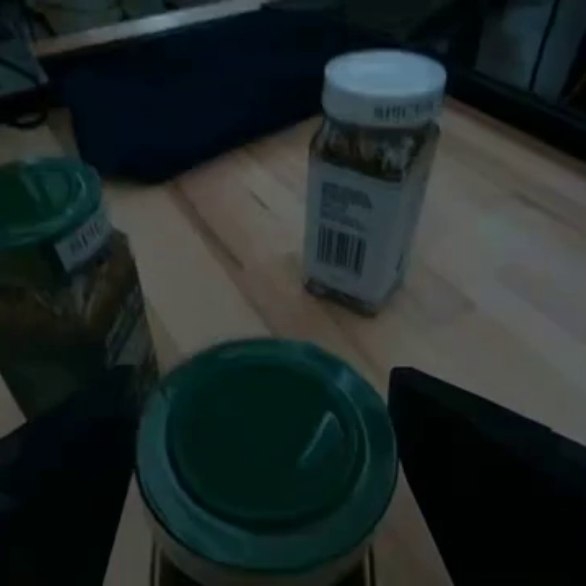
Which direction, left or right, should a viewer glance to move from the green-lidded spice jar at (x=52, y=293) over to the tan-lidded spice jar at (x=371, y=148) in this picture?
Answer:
right
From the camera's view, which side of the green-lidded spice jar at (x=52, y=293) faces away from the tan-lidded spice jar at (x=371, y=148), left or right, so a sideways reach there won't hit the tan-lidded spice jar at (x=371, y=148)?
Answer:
left
